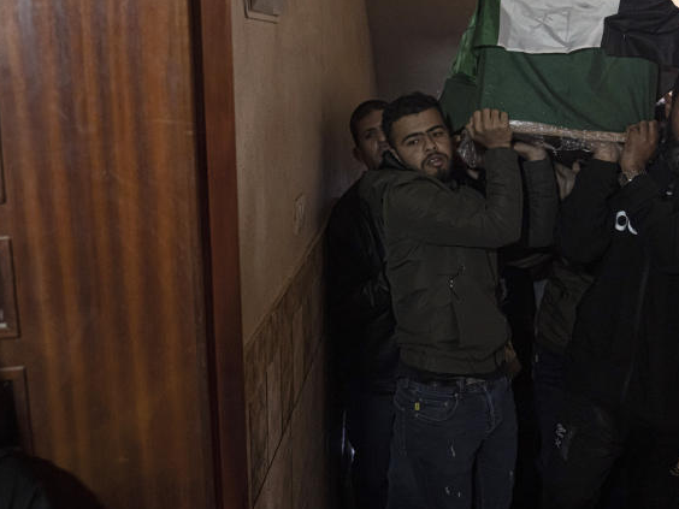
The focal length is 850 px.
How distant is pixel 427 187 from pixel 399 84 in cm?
245

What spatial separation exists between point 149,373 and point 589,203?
1.51m

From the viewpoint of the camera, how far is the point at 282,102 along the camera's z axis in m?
1.98

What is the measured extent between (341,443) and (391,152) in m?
1.24

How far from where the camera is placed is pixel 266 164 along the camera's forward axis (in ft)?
5.83

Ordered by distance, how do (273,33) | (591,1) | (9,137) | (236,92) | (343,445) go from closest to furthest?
(9,137)
(236,92)
(273,33)
(591,1)
(343,445)

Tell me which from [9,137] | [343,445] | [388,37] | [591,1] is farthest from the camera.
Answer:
[388,37]

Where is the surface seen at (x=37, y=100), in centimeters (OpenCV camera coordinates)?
(-41, -21, 113)

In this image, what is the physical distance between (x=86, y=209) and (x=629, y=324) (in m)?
1.73

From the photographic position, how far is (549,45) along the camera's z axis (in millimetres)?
2292

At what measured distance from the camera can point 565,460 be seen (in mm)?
2599

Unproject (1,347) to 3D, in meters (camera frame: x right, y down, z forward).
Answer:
(-0.49, 0.13, 1.18)

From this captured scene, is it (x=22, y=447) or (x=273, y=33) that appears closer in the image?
(x=22, y=447)

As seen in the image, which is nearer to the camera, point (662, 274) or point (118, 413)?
point (118, 413)

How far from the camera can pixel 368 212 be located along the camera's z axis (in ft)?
8.77

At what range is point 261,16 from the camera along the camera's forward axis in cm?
170

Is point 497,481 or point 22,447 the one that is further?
point 497,481

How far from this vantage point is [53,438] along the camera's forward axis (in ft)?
4.03

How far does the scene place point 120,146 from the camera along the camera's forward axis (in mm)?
1184

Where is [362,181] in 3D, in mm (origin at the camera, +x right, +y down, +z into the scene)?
(66, -218, 2551)

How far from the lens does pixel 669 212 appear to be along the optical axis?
7.58 feet

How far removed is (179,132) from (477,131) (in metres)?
1.26

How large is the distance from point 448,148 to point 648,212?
1.78 feet
